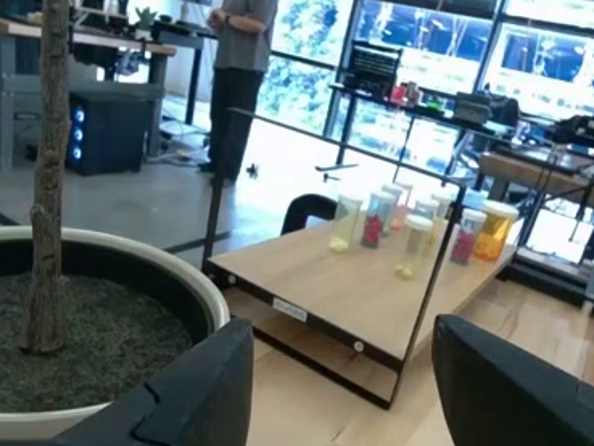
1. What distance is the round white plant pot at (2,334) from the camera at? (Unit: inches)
7.3 inches.
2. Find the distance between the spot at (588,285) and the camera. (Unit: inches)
28.8 inches.
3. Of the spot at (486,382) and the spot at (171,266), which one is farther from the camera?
The spot at (171,266).
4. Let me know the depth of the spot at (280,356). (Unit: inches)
16.8 inches.
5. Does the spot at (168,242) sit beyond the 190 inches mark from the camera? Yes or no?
No.
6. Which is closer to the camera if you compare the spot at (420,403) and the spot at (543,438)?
The spot at (543,438).
